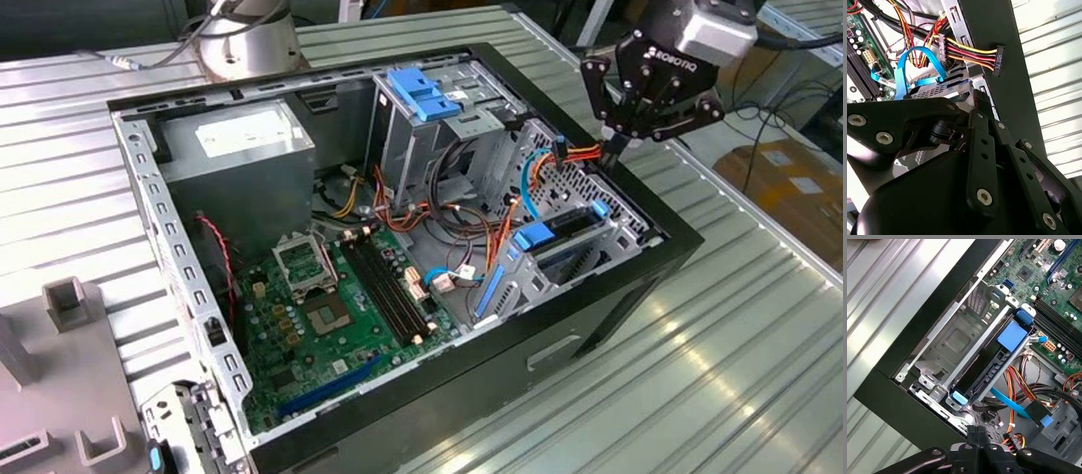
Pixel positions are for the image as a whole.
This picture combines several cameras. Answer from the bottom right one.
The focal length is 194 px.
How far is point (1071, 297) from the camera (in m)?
0.34
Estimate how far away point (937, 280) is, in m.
0.35
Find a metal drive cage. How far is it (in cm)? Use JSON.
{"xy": [954, 339], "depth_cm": 35.4}
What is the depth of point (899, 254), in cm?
35.1
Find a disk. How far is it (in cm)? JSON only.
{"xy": [989, 370], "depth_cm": 20.3}
